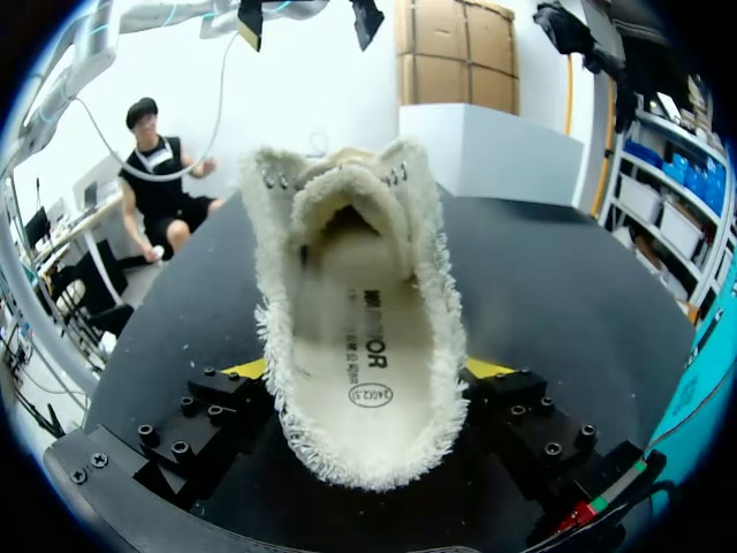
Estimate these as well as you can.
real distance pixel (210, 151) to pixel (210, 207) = 46.8 cm.
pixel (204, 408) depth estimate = 5.7 cm.
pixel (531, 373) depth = 7.0 cm.
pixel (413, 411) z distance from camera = 7.2 cm.
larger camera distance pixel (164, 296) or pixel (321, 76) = Pixel (321, 76).
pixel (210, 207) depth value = 110.6 cm.
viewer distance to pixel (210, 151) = 119.4 cm.
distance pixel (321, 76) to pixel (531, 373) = 156.0 cm.
